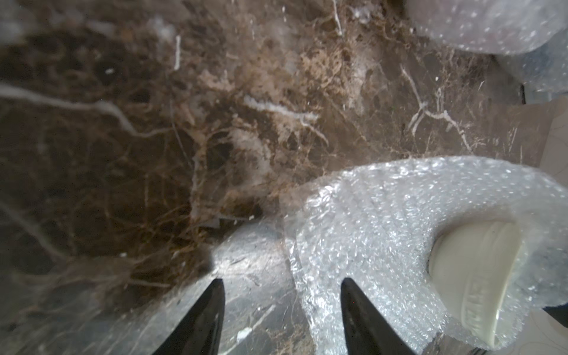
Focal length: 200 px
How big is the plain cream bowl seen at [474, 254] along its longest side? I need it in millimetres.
95 mm or so.
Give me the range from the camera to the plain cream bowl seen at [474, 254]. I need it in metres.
Looks like 0.189 m.
